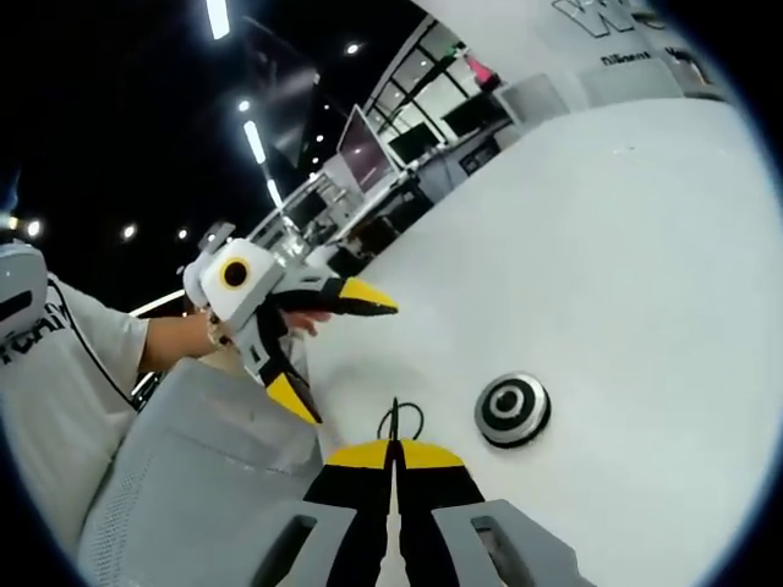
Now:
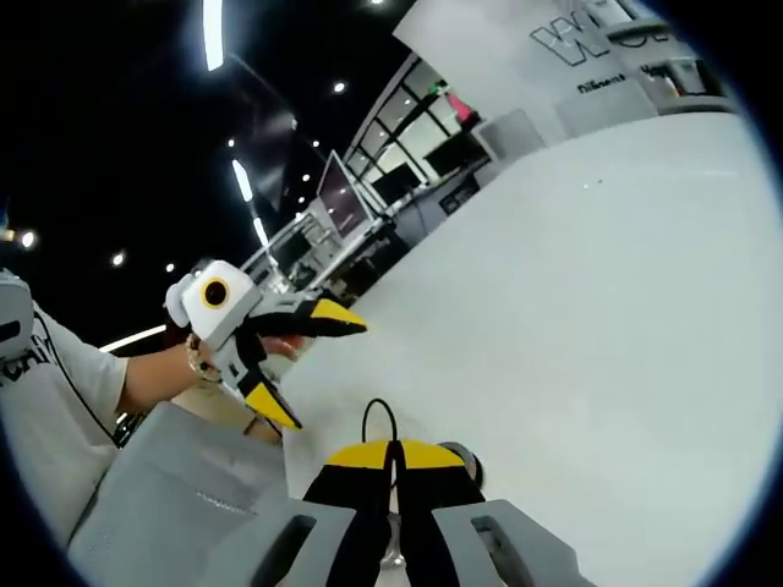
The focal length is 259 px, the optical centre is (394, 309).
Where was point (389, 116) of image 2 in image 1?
[405, 77]
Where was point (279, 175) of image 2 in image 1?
[298, 132]
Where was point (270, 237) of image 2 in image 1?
[284, 198]
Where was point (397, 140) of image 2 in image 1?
[413, 100]
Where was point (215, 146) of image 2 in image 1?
[226, 111]
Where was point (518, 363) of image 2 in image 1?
[563, 309]
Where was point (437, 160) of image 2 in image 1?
[455, 121]
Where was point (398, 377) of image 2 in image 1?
[436, 323]
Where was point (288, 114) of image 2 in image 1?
[309, 68]
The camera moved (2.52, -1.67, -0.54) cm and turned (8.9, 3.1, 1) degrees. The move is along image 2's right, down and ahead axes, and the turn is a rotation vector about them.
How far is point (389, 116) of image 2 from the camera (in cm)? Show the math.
Match in image 1: (405, 77)
Lens distortion: too large to triangulate
Estimated depth ≈ 308.1 cm
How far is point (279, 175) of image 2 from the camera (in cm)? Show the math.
Match in image 1: (298, 132)
Lens distortion: too large to triangulate
Estimated depth ≈ 66.3 cm
